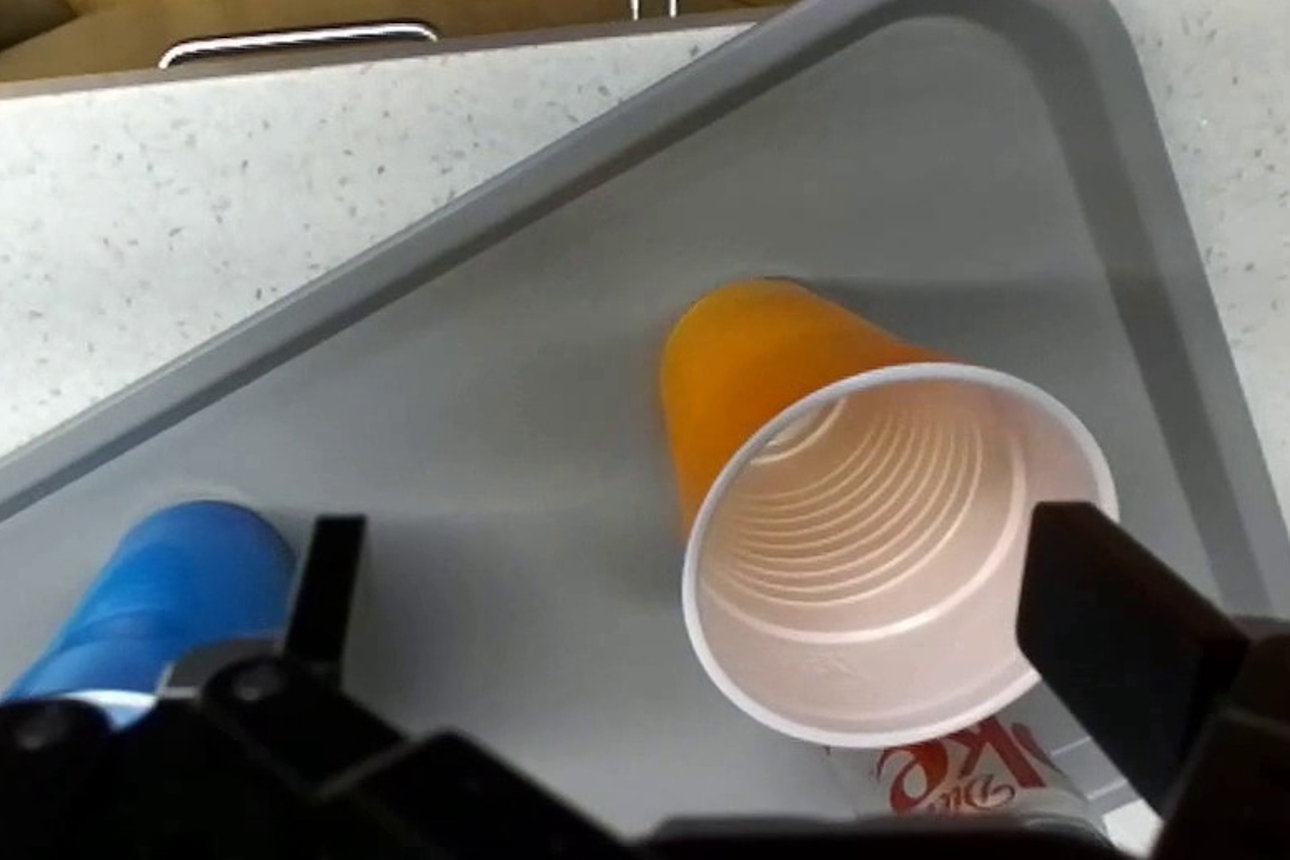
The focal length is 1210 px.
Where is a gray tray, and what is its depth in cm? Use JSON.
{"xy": [904, 153], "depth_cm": 34.4}
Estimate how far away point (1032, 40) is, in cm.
32.7
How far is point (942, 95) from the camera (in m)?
0.338
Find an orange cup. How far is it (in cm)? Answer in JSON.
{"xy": [868, 453], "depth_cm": 34.9}
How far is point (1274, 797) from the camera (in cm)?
8.6
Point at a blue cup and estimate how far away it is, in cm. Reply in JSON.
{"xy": [195, 581], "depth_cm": 32.5}
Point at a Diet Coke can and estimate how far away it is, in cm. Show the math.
Position in the image: (979, 772)
Edges: (830, 755), (1069, 780)
Span in pixels = sqrt((1069 - 830)^2 + (780 - 755)^2) = 240 px
True span ≈ 6.7 cm
Depth = focal length * true span / span in pixels = 1210 * 6.7 / 240 = 33.8 cm
